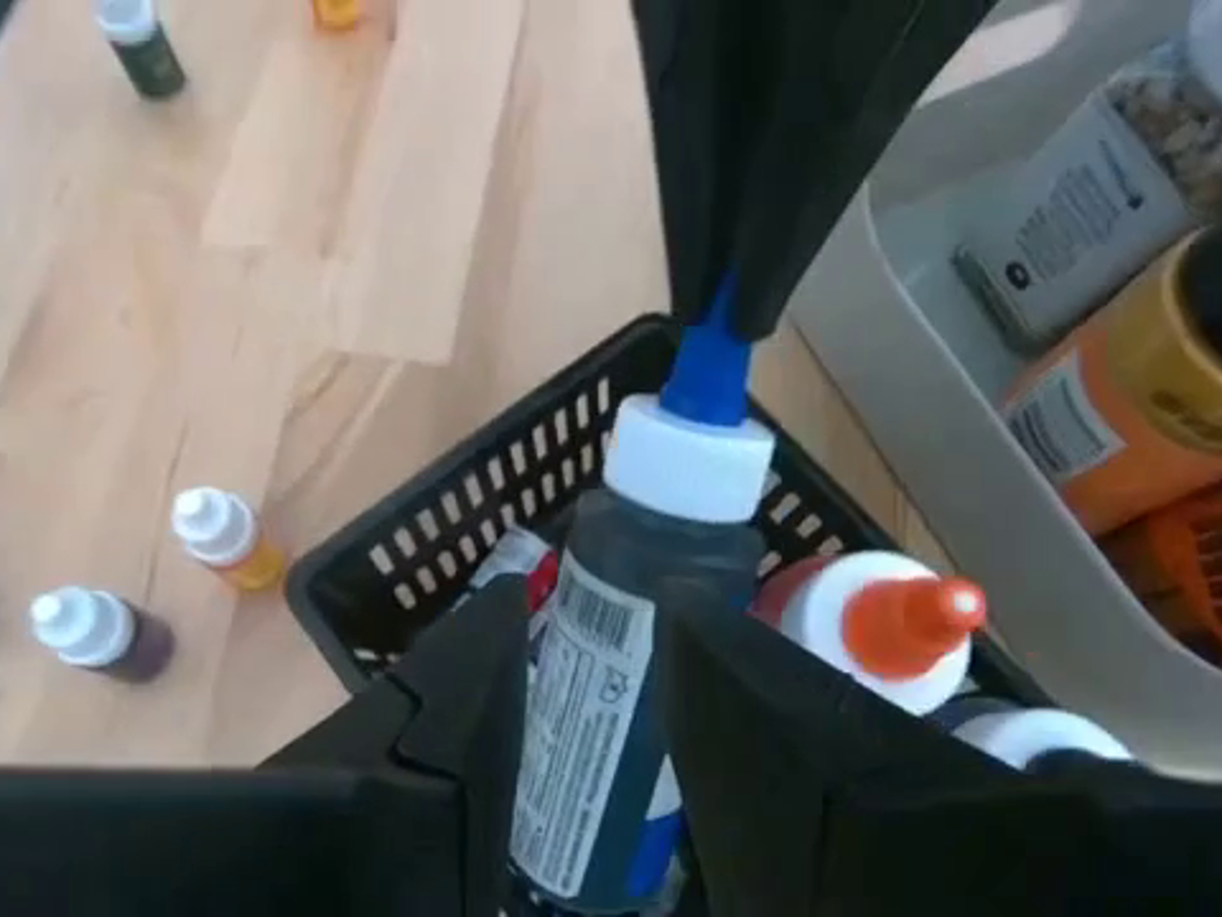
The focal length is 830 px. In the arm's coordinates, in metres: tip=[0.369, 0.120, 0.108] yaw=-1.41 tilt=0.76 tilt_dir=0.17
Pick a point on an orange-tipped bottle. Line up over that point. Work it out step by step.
Orange-tipped bottle: pixel (869, 610)
Spot straight below the gripper: (596, 646)
Gap right in the image ≈ 0.041 m
Gap up in the image ≈ 0.002 m
Image right, in the arm's axes = (cos(yaw), sin(yaw)) = (cos(-1.41), sin(-1.41)) = (0.160, -0.987)
Image up, in the arm's axes = (-sin(yaw), cos(yaw)) = (0.987, 0.160)
Move = gap right × image right + gap up × image up = 0.041 × (0.160, -0.987) + 0.002 × (0.987, 0.160) = (0.009, -0.040) m
New position = tip + move = (0.369, 0.120) + (0.009, -0.040) = (0.378, 0.080) m
Distance to move = √(0.009² + (-0.040)²) = 0.041 m
Lined up already (within 0.02 m)? 0.041 ≥ 0.02, so no
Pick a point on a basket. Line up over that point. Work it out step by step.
Basket: pixel (375, 584)
Spot straight below the gripper: (596, 646)
Gap right in the image ≈ -0.048 m
Gap up in the image ≈ 0.024 m
Image right, in the arm's axes = (cos(yaw), sin(yaw)) = (cos(-1.41), sin(-1.41)) = (0.160, -0.987)
Image up, in the arm's axes = (-sin(yaw), cos(yaw)) = (0.987, 0.160)
Move = gap right × image right + gap up × image up = -0.048 × (0.160, -0.987) + 0.024 × (0.987, 0.160) = (0.016, 0.051) m
New position = tip + move = (0.369, 0.120) + (0.016, 0.051) = (0.385, 0.171) m
Distance to move = √(0.016² + 0.051²) = 0.053 m
Lined up already (within 0.02 m)? 0.053 ≥ 0.02, so no
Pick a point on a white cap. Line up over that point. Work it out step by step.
White cap: pixel (686, 467)
Spot straight below the gripper: (596, 646)
Gap right in the image ≈ 0.013 m
Gap up in the image ≈ 0.025 m
Image right, in the arm's axes = (cos(yaw), sin(yaw)) = (cos(-1.41), sin(-1.41)) = (0.160, -0.987)
Image up, in the arm's axes = (-sin(yaw), cos(yaw)) = (0.987, 0.160)
Move = gap right × image right + gap up × image up = 0.013 × (0.160, -0.987) + 0.025 × (0.987, 0.160) = (0.027, -0.009) m
New position = tip + move = (0.369, 0.120) + (0.027, -0.009) = (0.396, 0.111) m
Distance to move = √(0.027² + (-0.009)²) = 0.028 m
Lined up already (within 0.02 m)? 0.028 ≥ 0.02, so no
